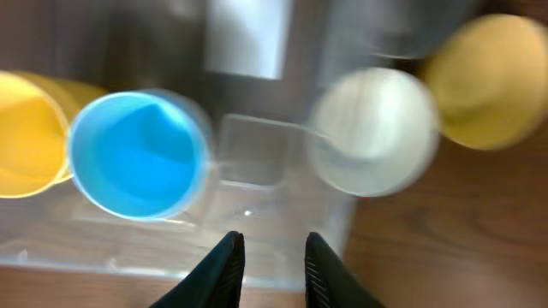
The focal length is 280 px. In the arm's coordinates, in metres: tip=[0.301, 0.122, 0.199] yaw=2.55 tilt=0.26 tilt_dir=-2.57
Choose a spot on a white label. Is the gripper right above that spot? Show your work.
White label: at (244, 38)
Spot straight below the gripper: (252, 148)
Gap right in the image ~ -0.007 m
Gap up in the image ~ 0.110 m
Image right, in the arm's axes = (cos(yaw), sin(yaw)) = (cos(2.55), sin(2.55)) = (-0.830, 0.558)
Image up, in the arm's axes = (-sin(yaw), cos(yaw)) = (-0.558, -0.830)
Move = gap right * image right + gap up * image up = -0.007 * (-0.830, 0.558) + 0.110 * (-0.558, -0.830) = (-0.056, -0.095) m
Goal = tip + move = (0.301, 0.122) + (-0.056, -0.095) = (0.245, 0.027) m
Distance to move = sqrt((-0.056)**2 + (-0.095)**2) = 0.110 m
Lined up (within 0.02 m)? 0.110 >= 0.02, so no
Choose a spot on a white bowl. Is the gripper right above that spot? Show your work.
White bowl: at (372, 128)
Spot straight below the gripper: (252, 148)
Gap right in the image ~ 0.131 m
Gap up in the image ~ 0.020 m
Image right, in the arm's axes = (cos(yaw), sin(yaw)) = (cos(2.55), sin(2.55)) = (-0.830, 0.558)
Image up, in the arm's axes = (-sin(yaw), cos(yaw)) = (-0.558, -0.830)
Move = gap right * image right + gap up * image up = 0.131 * (-0.830, 0.558) + 0.020 * (-0.558, -0.830) = (-0.120, 0.056) m
Goal = tip + move = (0.301, 0.122) + (-0.120, 0.056) = (0.181, 0.178) m
Distance to move = sqrt((-0.120)**2 + 0.056**2) = 0.132 m
Lined up (within 0.02 m)? 0.132 >= 0.02, so no
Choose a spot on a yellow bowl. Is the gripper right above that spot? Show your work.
Yellow bowl: at (488, 81)
Spot straight below the gripper: (252, 148)
Gap right in the image ~ 0.260 m
Gap up in the image ~ 0.072 m
Image right, in the arm's axes = (cos(yaw), sin(yaw)) = (cos(2.55), sin(2.55)) = (-0.830, 0.558)
Image up, in the arm's axes = (-sin(yaw), cos(yaw)) = (-0.558, -0.830)
Move = gap right * image right + gap up * image up = 0.260 * (-0.830, 0.558) + 0.072 * (-0.558, -0.830) = (-0.256, 0.085) m
Goal = tip + move = (0.301, 0.122) + (-0.256, 0.085) = (0.045, 0.207) m
Distance to move = sqrt((-0.256)**2 + 0.085**2) = 0.270 m
Lined up (within 0.02 m)? 0.270 >= 0.02, so no
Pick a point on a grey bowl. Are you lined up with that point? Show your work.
Grey bowl: at (402, 26)
Spot straight below the gripper: (252, 148)
Gap right in the image ~ 0.153 m
Gap up in the image ~ 0.125 m
Image right, in the arm's axes = (cos(yaw), sin(yaw)) = (cos(2.55), sin(2.55)) = (-0.830, 0.558)
Image up, in the arm's axes = (-sin(yaw), cos(yaw)) = (-0.558, -0.830)
Move = gap right * image right + gap up * image up = 0.153 * (-0.830, 0.558) + 0.125 * (-0.558, -0.830) = (-0.197, -0.018) m
Goal = tip + move = (0.301, 0.122) + (-0.197, -0.018) = (0.104, 0.104) m
Distance to move = sqrt((-0.197)**2 + (-0.018)**2) = 0.198 m
Lined up (within 0.02 m)? 0.198 >= 0.02, so no
